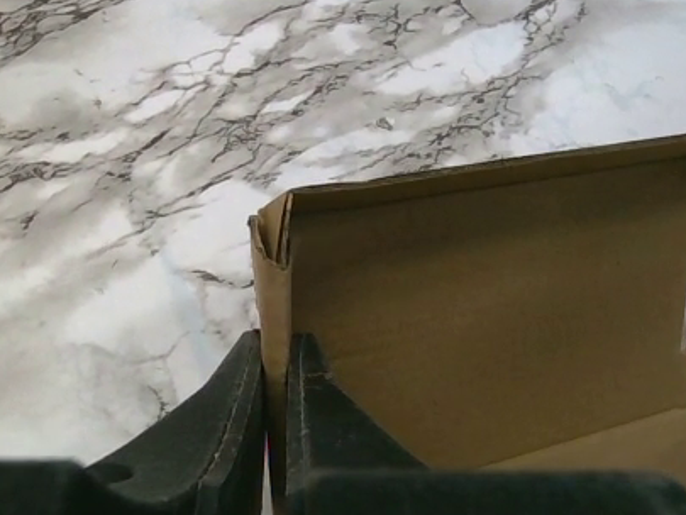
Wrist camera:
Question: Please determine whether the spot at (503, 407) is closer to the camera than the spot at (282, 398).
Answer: no

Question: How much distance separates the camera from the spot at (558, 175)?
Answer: about 16.1 centimetres

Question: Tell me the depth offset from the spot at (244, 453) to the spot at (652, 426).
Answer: about 10.7 centimetres

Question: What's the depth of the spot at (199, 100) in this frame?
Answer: about 24.9 centimetres

